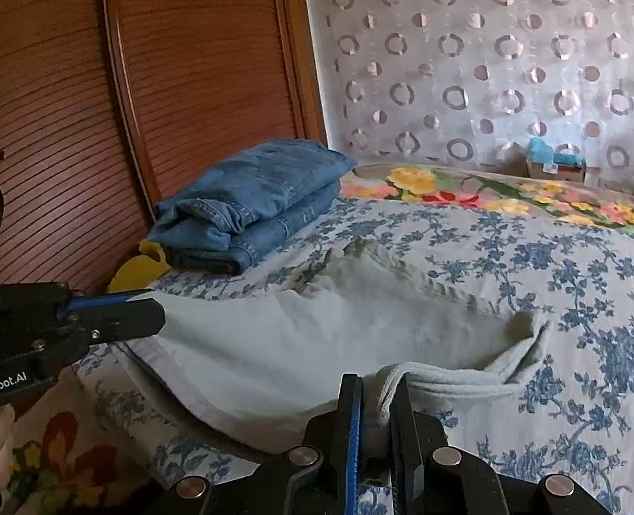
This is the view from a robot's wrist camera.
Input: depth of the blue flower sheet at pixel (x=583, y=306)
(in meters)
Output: about 0.291 meters
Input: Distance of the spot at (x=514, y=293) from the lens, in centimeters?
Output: about 33.2 centimeters
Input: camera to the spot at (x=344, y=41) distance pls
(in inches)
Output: about 81.0 inches
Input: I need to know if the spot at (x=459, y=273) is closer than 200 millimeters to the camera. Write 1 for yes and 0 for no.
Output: 0
